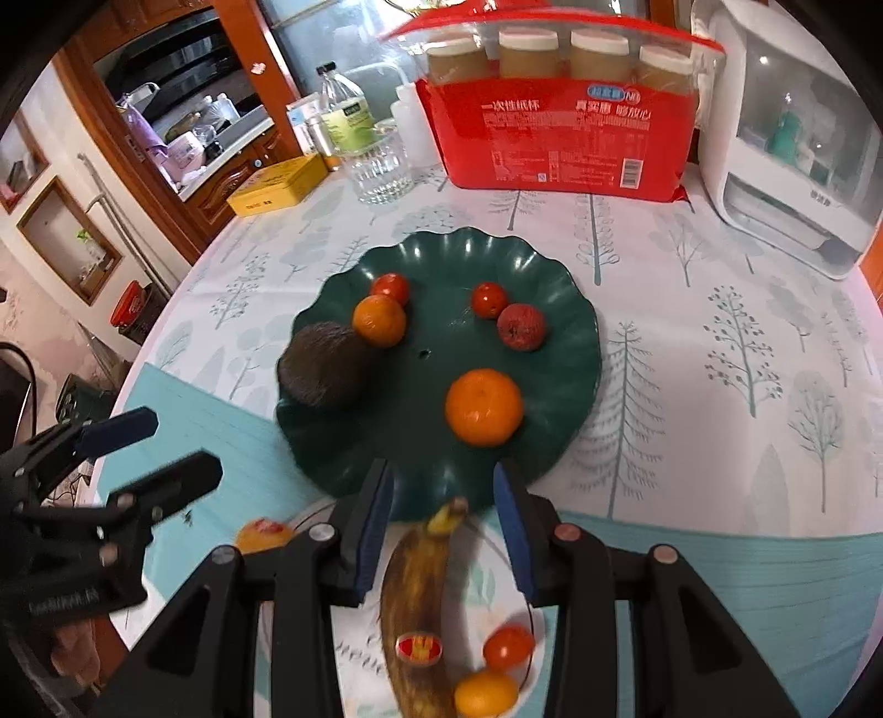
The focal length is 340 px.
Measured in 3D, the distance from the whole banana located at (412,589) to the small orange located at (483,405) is 0.107 meters.
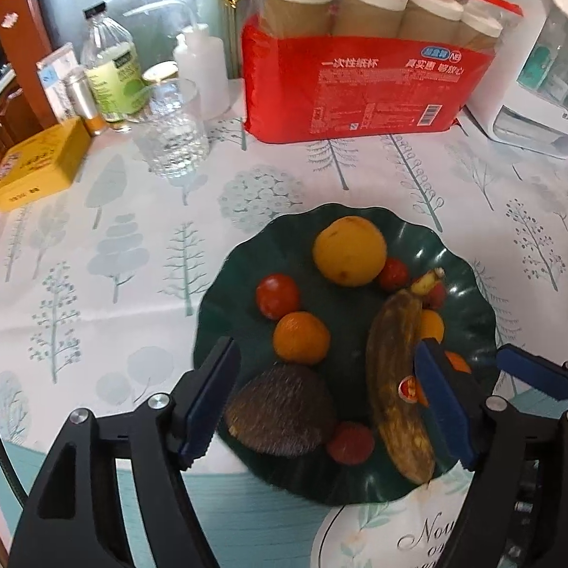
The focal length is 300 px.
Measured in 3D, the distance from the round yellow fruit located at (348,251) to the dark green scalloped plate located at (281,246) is 0.061 meters.
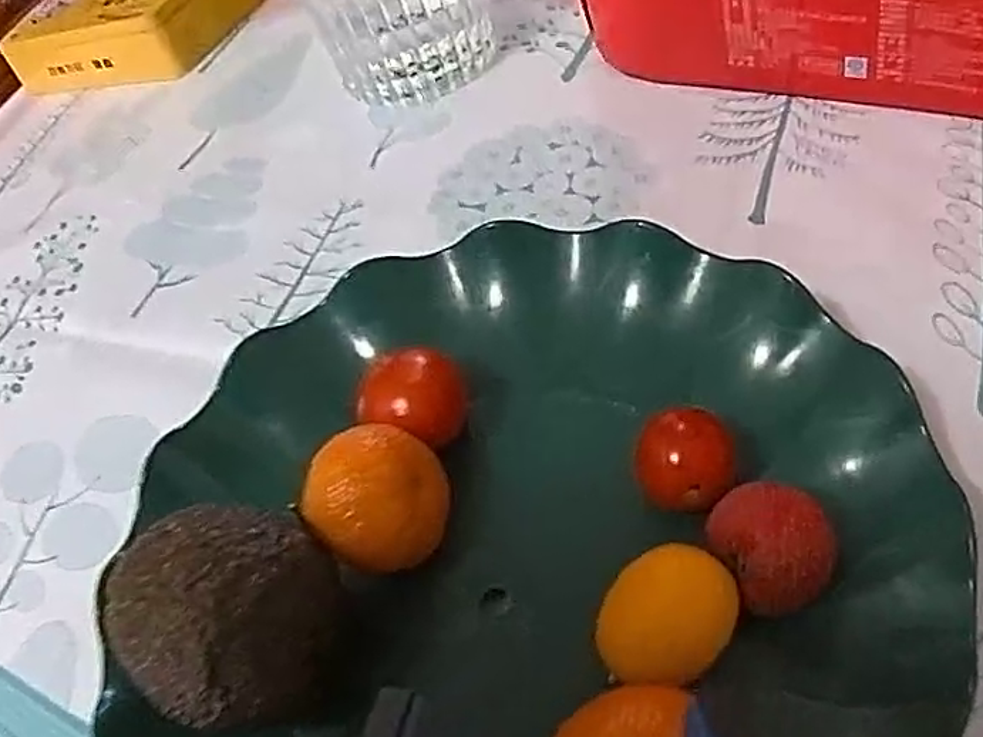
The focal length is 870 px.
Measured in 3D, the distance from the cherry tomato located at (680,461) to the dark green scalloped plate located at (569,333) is 0.066 meters.
